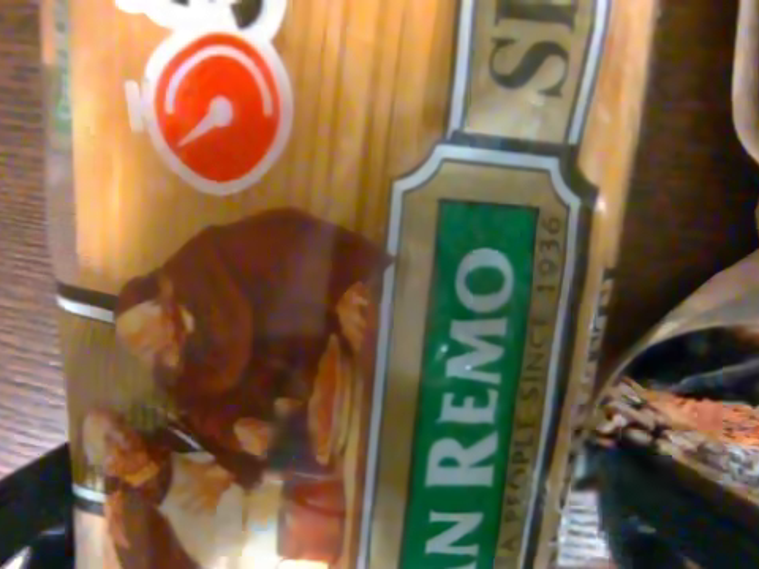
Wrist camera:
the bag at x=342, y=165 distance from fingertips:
6.0 cm
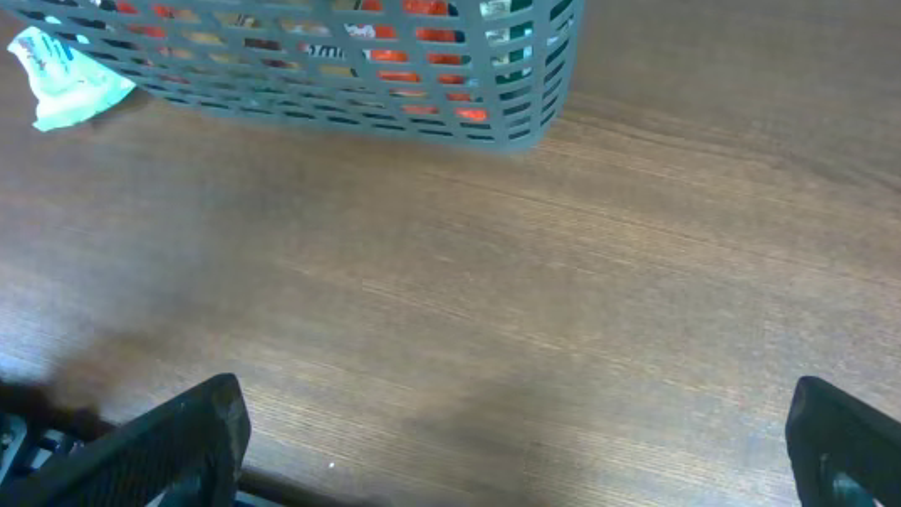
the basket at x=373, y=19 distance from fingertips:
21.5 cm
